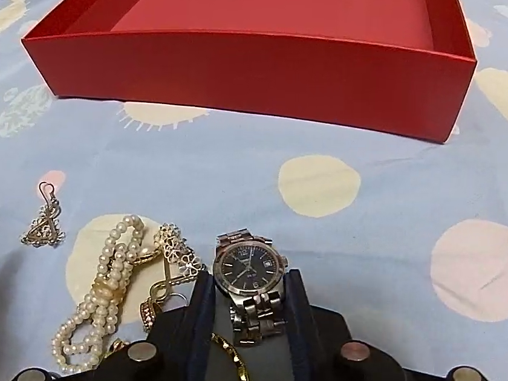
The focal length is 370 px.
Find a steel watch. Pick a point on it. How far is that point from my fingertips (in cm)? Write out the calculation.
Where the fingertips would meet: pixel (250, 286), depth ~ 12.9 cm
Steel watch: pixel (248, 267), depth ~ 12.5 cm
Forward = object depth - fingertip depth = 12.5 - 12.9 = -0.4 cm
Right of the fingertips ~ -0.1 cm
Down from the fingertips ~ -0.8 cm
Total distance = sqrt(forward**2 + right**2 + down**2) = sqrt((-0.4)**2 + (-0.1)**2 + (-0.8)**2) = 0.9 cm
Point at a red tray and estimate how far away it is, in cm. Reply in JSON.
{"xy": [278, 35], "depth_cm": 14.2}
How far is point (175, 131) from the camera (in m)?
0.19
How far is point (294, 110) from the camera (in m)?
0.18
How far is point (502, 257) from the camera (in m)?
0.12
